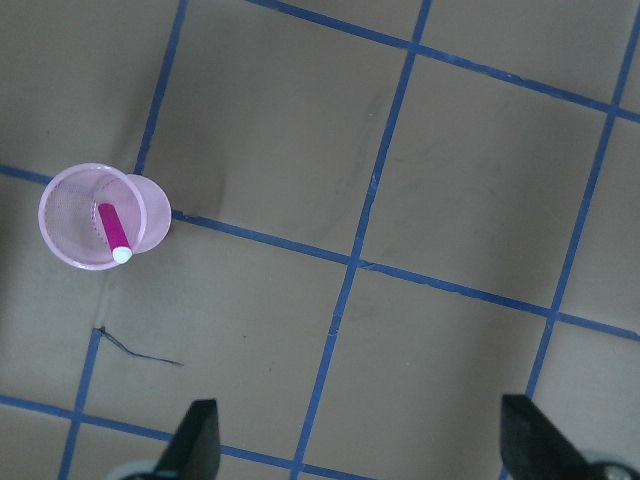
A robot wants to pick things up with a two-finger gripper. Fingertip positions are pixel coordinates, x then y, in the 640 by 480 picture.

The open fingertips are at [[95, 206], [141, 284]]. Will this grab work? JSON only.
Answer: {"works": true}

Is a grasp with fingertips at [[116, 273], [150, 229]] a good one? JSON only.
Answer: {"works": true}

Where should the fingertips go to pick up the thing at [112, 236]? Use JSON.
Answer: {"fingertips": [[89, 210], [145, 269]]}

